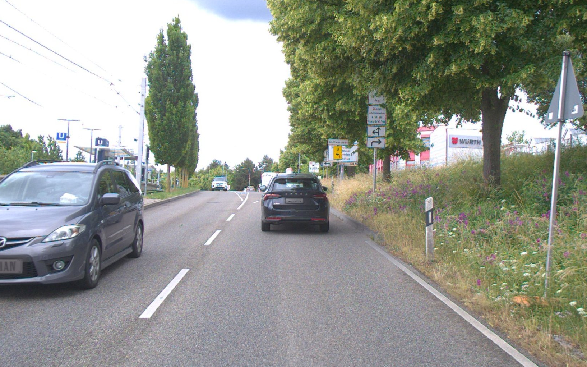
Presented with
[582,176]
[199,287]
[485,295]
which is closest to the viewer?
[485,295]

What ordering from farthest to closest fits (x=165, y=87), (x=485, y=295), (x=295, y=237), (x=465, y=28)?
(x=165, y=87)
(x=295, y=237)
(x=465, y=28)
(x=485, y=295)

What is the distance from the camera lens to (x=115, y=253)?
8.51 m

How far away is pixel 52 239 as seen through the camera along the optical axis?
7475 mm

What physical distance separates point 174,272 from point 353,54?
691 centimetres

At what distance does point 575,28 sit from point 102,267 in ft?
29.4

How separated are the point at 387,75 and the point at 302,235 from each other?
4193 mm

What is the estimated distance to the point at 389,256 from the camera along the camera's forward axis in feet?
34.9

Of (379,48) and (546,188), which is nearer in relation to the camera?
(546,188)

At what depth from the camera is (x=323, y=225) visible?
14.6m

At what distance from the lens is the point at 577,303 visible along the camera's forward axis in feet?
19.6

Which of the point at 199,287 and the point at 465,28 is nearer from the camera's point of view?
the point at 199,287

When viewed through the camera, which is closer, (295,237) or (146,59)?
(295,237)

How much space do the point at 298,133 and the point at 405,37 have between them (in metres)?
30.3

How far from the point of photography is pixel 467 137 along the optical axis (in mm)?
75070

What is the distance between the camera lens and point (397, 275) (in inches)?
343

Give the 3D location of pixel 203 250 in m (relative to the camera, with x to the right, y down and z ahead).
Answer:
(-1.73, 1.23, 11.14)

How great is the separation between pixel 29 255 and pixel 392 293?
4649mm

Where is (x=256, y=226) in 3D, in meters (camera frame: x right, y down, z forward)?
(-1.04, 1.16, 16.35)

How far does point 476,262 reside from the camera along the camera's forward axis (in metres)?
8.57

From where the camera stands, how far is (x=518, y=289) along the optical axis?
23.1ft

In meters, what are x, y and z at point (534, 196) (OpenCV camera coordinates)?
(5.07, 0.25, 12.26)

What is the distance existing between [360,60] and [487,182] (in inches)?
158
